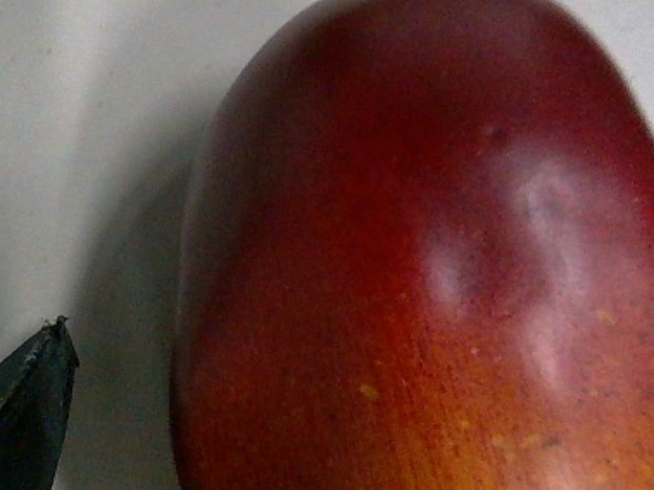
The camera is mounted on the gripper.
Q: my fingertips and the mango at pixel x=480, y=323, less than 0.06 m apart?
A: yes
